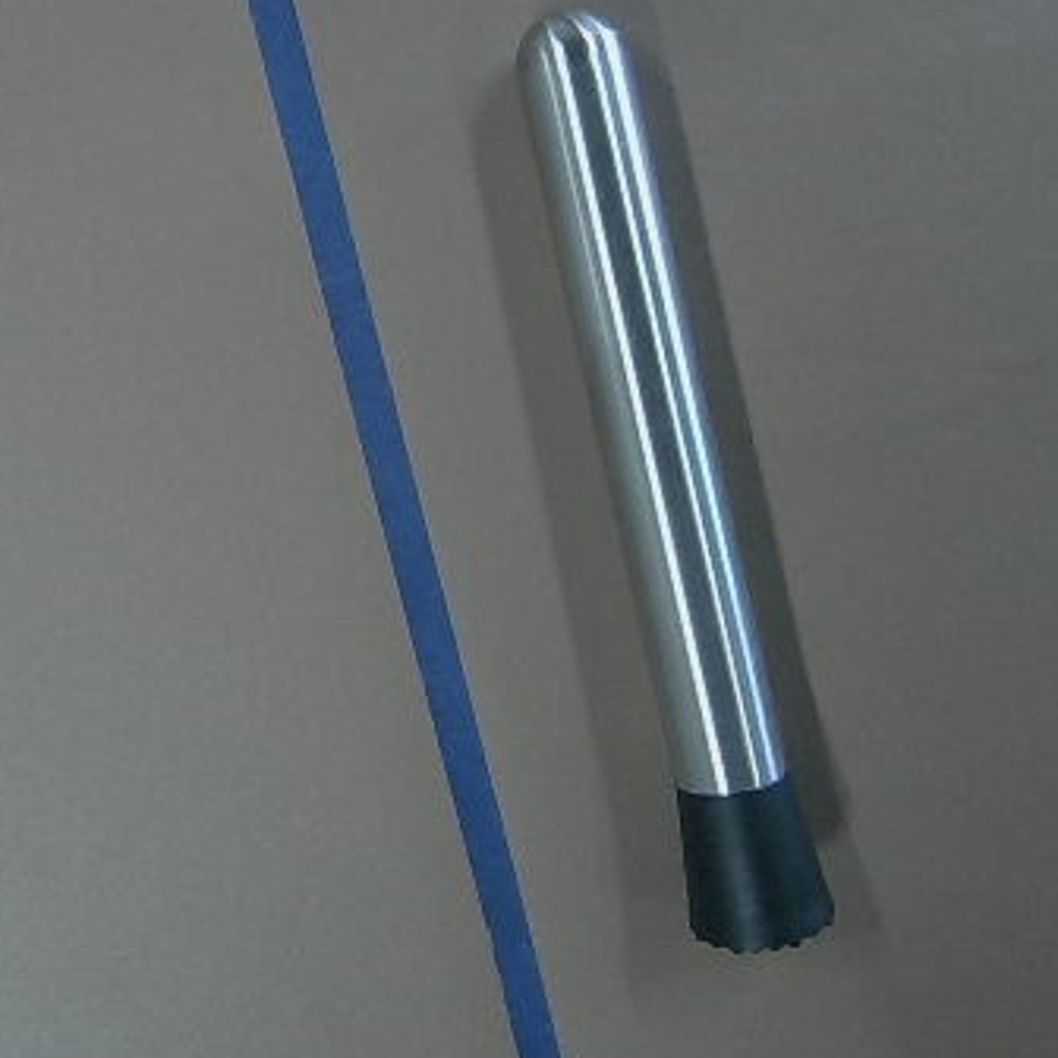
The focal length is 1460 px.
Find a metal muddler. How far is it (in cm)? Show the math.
Pixel: (747, 848)
Edges: (579, 14), (767, 946)
Size in pixels = sqrt((767 - 579)^2 + (946 - 14)^2) = 951 px
True size ≈ 20.6 cm
Depth = focal length * true size / size in pixels = 1460 * 20.6 / 951 = 31.6 cm
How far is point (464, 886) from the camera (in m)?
0.34
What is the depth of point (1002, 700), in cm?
34.3
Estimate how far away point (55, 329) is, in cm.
33.2
